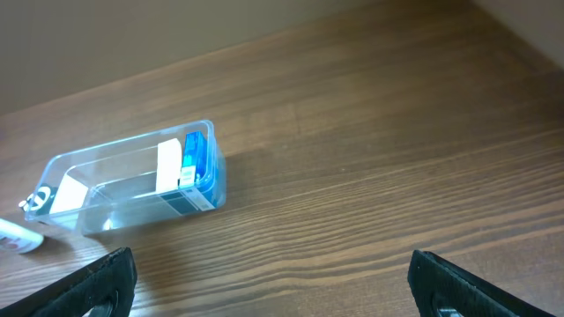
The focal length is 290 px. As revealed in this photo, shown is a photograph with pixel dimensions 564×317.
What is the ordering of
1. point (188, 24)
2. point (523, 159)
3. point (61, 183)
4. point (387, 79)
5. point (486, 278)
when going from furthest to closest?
point (188, 24) → point (387, 79) → point (61, 183) → point (523, 159) → point (486, 278)

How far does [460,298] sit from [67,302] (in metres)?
0.094

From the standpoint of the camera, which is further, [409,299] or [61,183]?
[61,183]

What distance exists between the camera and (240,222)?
47.5 cm

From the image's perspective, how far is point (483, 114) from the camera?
495mm

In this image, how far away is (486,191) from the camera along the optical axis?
418 millimetres

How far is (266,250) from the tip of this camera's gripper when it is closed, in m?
0.360

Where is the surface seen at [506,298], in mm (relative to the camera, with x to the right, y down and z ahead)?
(50, 31, 62)

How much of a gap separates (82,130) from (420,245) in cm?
78.7

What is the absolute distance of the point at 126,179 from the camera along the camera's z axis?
582mm

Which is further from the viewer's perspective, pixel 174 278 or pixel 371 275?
pixel 174 278

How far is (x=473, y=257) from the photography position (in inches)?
14.65

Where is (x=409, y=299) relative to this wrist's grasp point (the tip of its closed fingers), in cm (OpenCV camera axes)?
(16.5, 14.7, 26.6)

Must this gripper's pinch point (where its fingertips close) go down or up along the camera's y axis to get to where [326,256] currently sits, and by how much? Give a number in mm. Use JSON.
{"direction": "down", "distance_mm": 109}

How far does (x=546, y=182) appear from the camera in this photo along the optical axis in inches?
16.01

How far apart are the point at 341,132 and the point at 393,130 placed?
0.303 feet

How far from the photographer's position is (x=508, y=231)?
15.03 inches

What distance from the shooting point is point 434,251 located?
0.386 metres

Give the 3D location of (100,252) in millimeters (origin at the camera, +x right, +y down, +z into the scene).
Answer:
(-316, 167, 499)

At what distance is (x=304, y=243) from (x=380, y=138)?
9.11 inches

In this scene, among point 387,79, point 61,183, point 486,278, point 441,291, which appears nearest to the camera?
point 441,291

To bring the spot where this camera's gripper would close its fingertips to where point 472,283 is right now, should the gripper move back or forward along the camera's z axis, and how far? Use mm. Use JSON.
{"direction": "back", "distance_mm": 27}

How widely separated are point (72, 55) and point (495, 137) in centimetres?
96.2

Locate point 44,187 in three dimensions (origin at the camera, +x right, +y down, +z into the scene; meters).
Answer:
(-0.406, 0.053, 0.489)

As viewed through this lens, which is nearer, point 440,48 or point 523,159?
point 523,159

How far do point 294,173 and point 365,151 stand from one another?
130mm

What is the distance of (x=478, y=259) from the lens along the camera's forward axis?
37.0 cm
